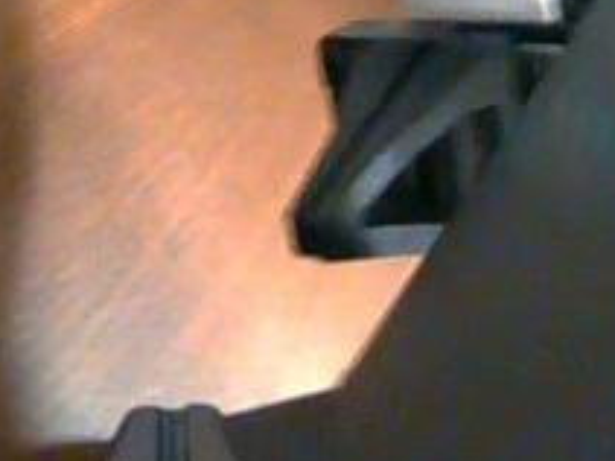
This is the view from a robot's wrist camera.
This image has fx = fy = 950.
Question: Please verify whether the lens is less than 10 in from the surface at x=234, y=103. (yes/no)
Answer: No

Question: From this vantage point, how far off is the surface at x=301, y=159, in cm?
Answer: I'd say 54.7 cm.

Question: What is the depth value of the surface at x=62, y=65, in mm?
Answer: The surface at x=62, y=65 sits about 365 mm away.

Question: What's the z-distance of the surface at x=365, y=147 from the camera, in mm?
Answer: The camera is 274 mm from the surface at x=365, y=147.

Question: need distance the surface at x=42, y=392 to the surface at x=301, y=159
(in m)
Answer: About 0.272 m, straight-line.

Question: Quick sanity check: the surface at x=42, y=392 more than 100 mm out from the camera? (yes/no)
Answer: Yes

